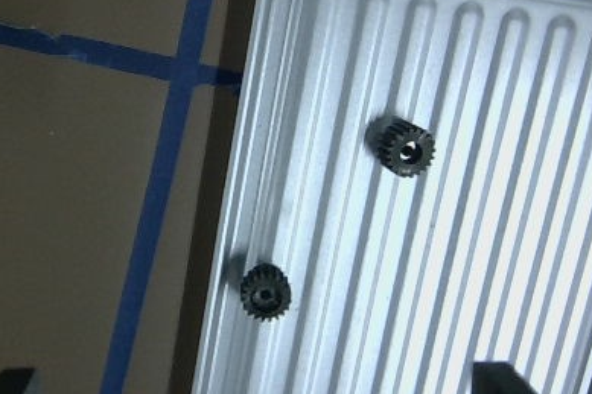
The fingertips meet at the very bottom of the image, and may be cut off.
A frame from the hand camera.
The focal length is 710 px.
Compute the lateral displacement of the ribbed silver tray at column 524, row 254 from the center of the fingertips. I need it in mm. Right: 133 millimetres.
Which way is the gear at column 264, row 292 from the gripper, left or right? Right.
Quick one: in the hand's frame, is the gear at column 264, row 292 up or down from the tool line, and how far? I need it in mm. Down: 30 millimetres.
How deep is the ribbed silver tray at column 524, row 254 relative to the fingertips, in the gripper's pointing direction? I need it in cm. 15.4 centimetres.
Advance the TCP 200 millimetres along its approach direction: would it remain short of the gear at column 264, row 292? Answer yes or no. No.
